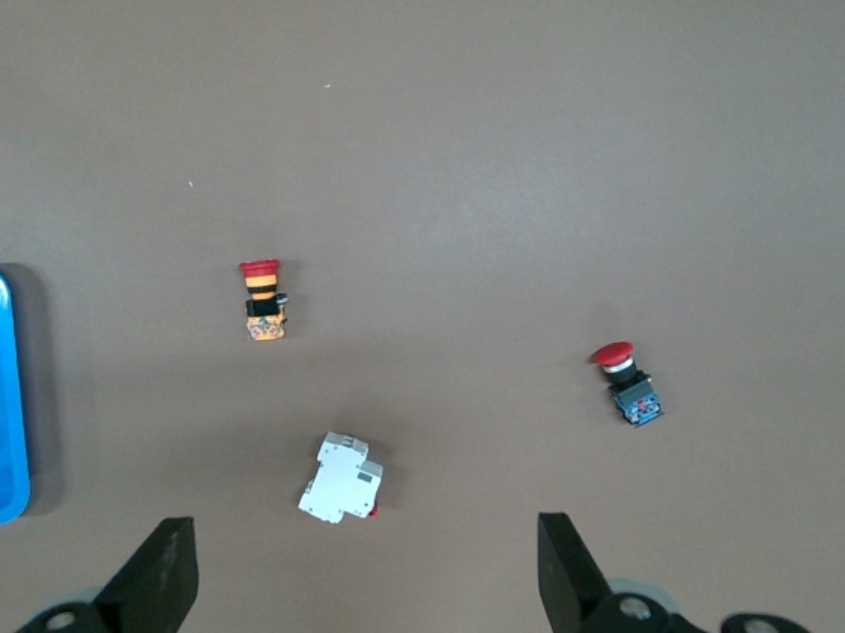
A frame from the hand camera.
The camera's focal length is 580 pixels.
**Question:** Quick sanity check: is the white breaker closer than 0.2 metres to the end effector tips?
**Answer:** no

